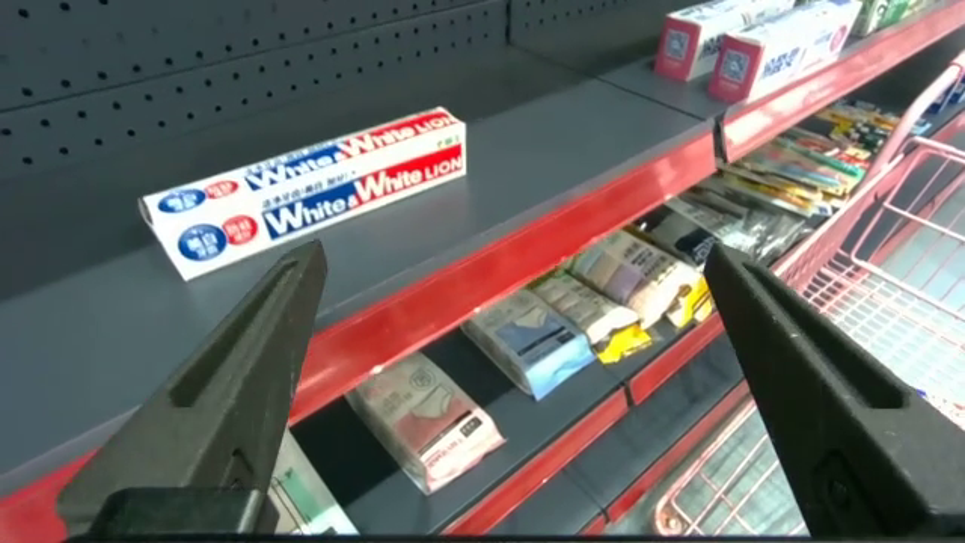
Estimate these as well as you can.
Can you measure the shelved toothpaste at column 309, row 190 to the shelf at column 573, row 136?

21.9 cm

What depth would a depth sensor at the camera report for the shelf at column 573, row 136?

40.5 cm

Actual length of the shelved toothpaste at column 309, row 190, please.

19.8 cm

